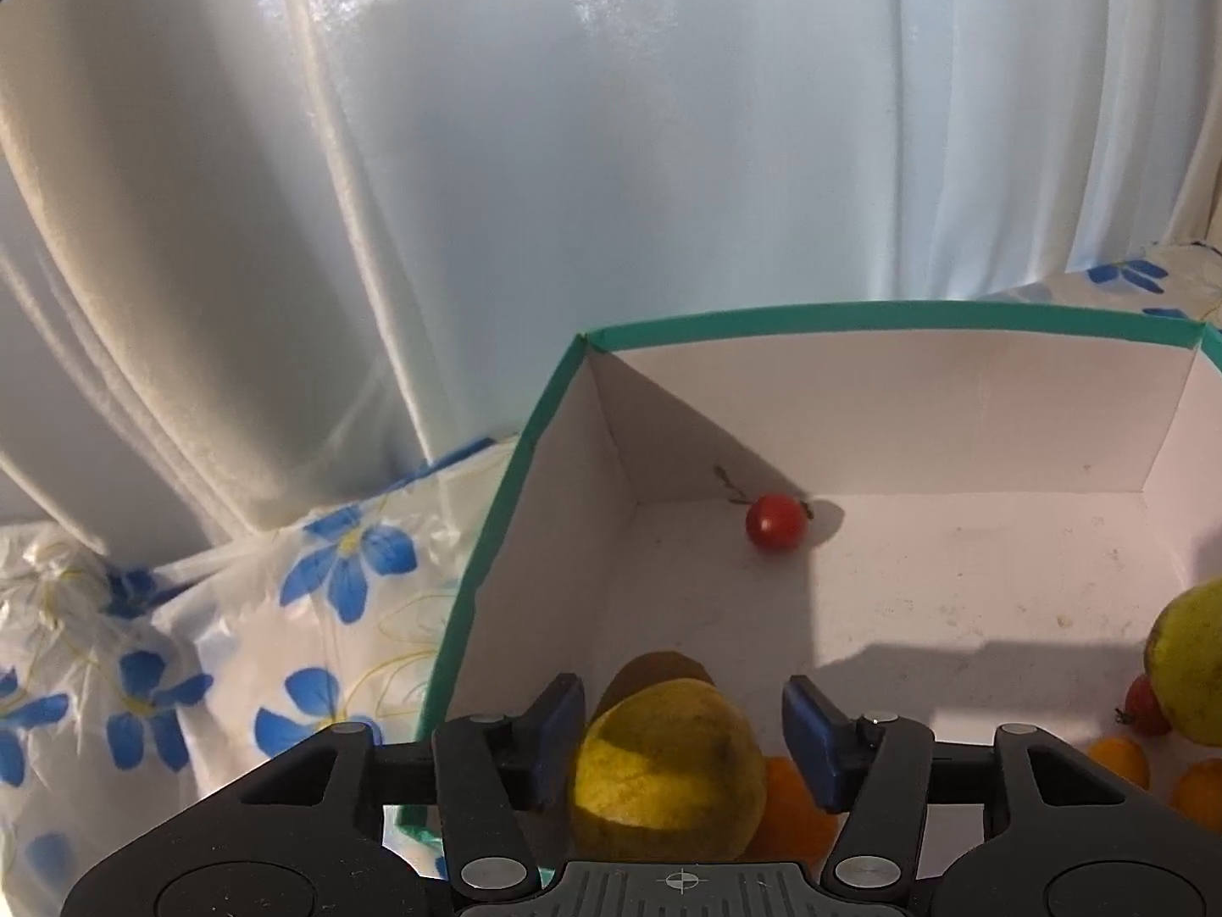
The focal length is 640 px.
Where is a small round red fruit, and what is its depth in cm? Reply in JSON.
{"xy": [774, 525], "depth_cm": 28.3}
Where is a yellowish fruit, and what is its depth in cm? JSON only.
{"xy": [670, 777], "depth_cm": 15.2}
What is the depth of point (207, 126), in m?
0.18
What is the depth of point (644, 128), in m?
0.27
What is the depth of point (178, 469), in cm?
30.6
